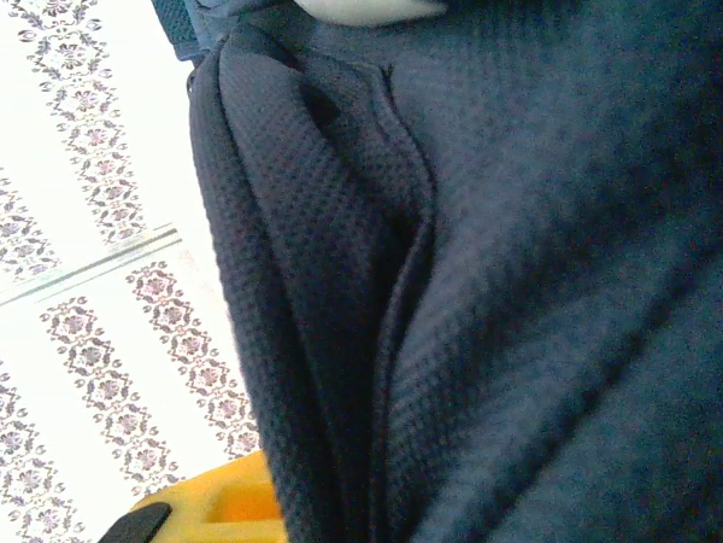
Operator: Who's farther from the camera here, the spot at pixel [134, 168] or the spot at pixel [154, 35]?
Robot: the spot at pixel [134, 168]
Operator: Find the depth of the spot at pixel [182, 457].
Robot: approximately 0.707 m
Operator: which one is more distant the spot at pixel [103, 461] or the spot at pixel [139, 23]
Robot: the spot at pixel [103, 461]
Operator: The spot at pixel [200, 439] — depth?
Robot: approximately 0.723 m
Operator: Can you estimate how far the spot at pixel [154, 35] is from the spot at pixel [182, 457]?
Robot: approximately 0.573 m
Operator: Give me the range from the camera to the spot at pixel [51, 527].
Robot: approximately 0.629 m
